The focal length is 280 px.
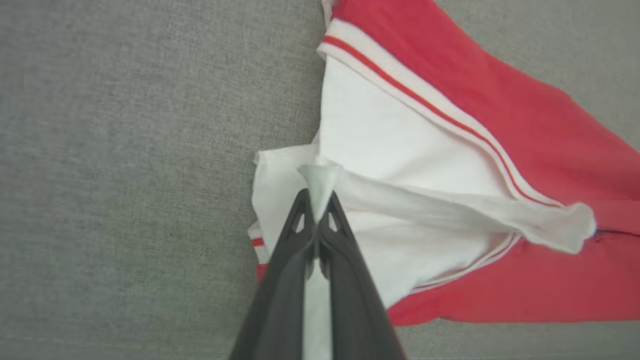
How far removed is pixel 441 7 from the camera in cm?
17.4

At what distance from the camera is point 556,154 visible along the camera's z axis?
19.3cm

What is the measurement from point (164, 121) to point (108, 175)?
0.108ft

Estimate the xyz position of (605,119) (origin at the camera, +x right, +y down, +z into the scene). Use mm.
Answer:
(230, -49, 222)

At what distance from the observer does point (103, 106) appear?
0.111 meters

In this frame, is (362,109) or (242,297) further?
(362,109)

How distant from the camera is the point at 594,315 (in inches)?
8.28

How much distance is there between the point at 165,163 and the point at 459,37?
0.178 m

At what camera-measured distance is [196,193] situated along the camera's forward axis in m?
0.122

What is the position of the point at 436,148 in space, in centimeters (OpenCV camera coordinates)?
(6.8, -1.9, 16.6)

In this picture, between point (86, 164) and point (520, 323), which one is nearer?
point (86, 164)

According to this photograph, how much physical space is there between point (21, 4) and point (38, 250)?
0.345 ft

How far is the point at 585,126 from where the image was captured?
203 mm

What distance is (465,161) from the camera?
0.566 feet

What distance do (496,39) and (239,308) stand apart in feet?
0.757

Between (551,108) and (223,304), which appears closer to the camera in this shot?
(223,304)

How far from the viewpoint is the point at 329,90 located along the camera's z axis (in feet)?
0.469

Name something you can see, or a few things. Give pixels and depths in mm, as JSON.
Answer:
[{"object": "white sleeve", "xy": [397, 154], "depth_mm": 156}]
